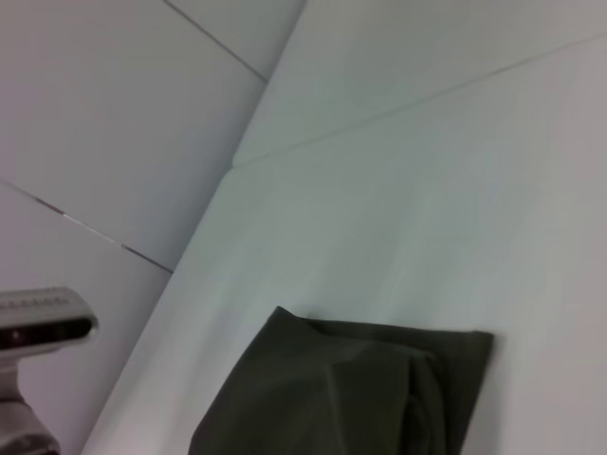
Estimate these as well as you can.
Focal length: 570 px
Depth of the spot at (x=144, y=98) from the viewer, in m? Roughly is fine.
About 1.00 m.

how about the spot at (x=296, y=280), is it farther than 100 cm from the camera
No.

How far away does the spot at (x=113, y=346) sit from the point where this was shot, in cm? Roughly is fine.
About 96 cm.

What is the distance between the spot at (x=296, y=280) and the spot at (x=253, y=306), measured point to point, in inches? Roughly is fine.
About 3 in.

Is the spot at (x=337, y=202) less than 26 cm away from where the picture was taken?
No.

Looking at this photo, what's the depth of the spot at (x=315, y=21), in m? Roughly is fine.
About 1.07 m.

